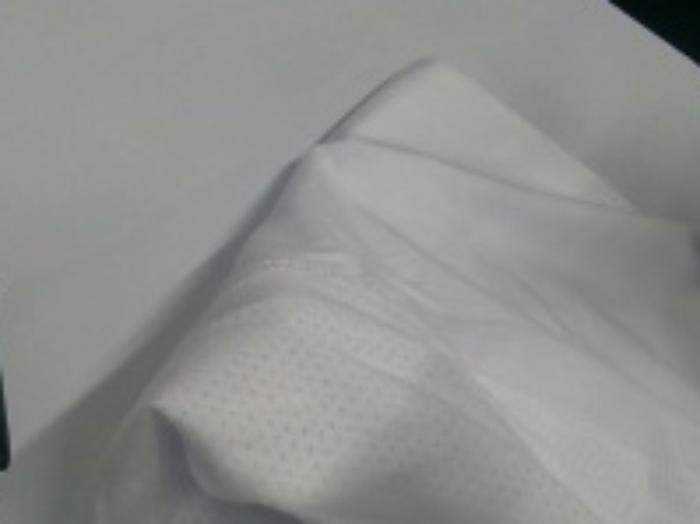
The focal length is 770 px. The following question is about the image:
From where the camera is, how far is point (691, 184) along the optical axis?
342 mm

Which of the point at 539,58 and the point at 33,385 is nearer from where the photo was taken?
the point at 33,385

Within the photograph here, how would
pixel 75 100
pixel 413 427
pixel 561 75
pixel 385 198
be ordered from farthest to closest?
pixel 561 75 → pixel 385 198 → pixel 75 100 → pixel 413 427

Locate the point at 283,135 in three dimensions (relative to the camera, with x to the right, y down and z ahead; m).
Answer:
(-0.021, -0.039, 0.233)

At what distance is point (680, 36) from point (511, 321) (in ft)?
1.130

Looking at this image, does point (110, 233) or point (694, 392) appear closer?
point (110, 233)

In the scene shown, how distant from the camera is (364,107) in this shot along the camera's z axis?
262 mm

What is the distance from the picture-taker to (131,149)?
0.653 ft

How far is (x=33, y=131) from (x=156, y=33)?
2.59 inches

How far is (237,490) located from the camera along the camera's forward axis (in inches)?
4.64

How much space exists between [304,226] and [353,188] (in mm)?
28

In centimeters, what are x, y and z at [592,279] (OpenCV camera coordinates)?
(8.0, 0.6, 26.0)

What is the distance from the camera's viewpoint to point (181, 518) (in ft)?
0.427

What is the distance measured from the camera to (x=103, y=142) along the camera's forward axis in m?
0.196

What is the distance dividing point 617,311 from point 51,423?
184 mm

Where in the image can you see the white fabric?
(406, 378)

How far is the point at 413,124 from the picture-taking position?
0.269 m

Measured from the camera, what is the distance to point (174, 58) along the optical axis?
23.2cm
